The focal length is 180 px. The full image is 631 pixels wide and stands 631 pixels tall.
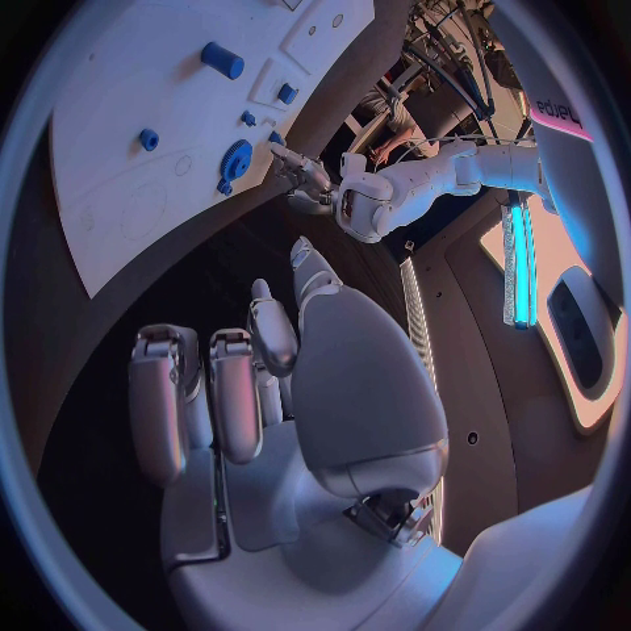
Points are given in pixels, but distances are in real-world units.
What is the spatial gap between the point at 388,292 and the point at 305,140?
185.3cm

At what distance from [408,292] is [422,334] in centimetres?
71.5

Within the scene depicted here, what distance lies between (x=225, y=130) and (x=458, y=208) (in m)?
3.159

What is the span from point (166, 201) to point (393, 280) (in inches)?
99.10

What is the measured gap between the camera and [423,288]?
1992mm

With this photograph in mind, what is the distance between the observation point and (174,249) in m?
0.245

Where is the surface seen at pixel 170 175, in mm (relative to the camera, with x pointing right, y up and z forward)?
(-156, 124, 136)

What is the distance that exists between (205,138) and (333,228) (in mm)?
1537

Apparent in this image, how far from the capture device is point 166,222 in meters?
0.179

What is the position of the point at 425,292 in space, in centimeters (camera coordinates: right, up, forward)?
(143.1, 22.7, 193.9)

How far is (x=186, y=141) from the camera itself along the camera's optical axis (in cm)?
12.2

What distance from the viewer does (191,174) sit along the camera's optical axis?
0.166m

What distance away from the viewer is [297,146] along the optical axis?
0.397 meters

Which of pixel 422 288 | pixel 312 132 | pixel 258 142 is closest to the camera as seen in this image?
pixel 258 142

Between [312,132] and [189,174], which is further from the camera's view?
[312,132]

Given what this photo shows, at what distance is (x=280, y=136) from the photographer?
0.285m

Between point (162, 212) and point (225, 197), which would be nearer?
point (162, 212)

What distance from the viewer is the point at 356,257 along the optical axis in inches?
68.03

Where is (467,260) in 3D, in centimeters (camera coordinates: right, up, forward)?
(183.1, 50.8, 155.7)

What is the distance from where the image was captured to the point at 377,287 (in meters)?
1.834

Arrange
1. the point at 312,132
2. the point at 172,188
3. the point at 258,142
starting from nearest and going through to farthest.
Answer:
the point at 172,188 < the point at 258,142 < the point at 312,132

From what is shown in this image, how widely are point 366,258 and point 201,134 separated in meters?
1.934
